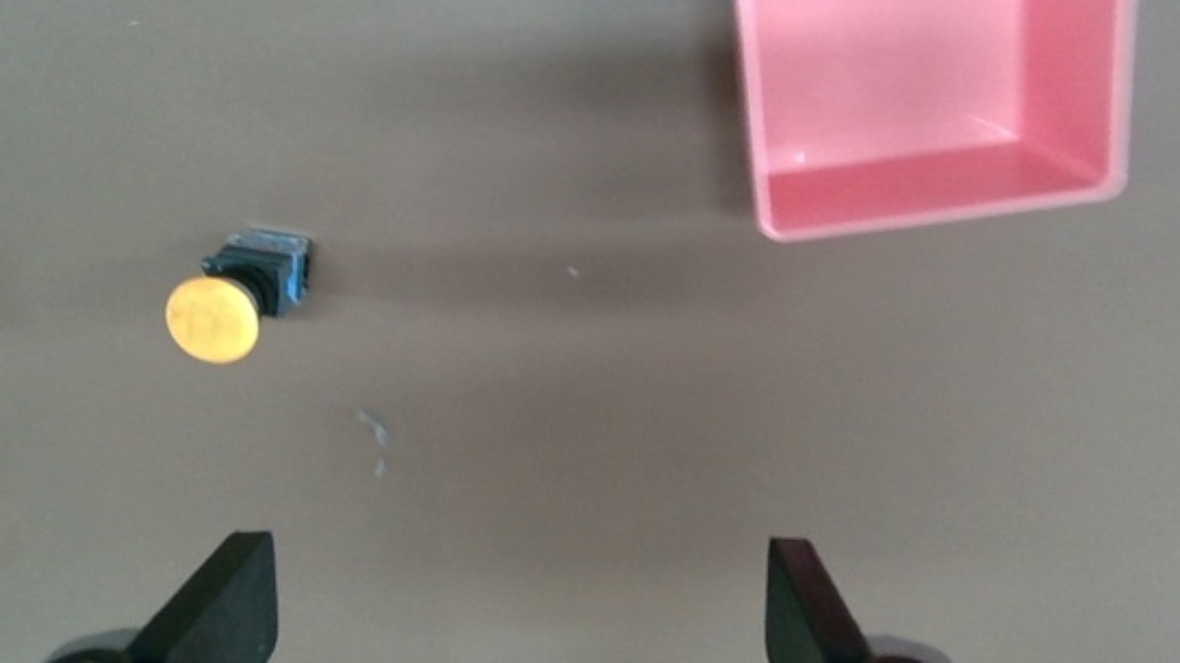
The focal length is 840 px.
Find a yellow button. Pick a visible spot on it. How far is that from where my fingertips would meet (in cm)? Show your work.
Where the fingertips would meet: pixel (529, 559), depth ≈ 16.4 cm
Yellow button: pixel (211, 310), depth ≈ 35.1 cm
Ahead = object depth − fingertip depth = 35.1 − 16.4 = 18.7 cm
Right of the fingertips ≈ -14.6 cm
Down from the fingertips ≈ -3.6 cm
Straight-line distance = √(ahead² + right² + down²) = √(18.7² + (-14.6)² + (-3.6)²) = 24.0 cm
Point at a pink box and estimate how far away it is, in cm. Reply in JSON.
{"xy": [938, 79], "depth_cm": 38.9}
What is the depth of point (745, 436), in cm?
45.5
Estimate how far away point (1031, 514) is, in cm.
46.8
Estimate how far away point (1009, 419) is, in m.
0.449
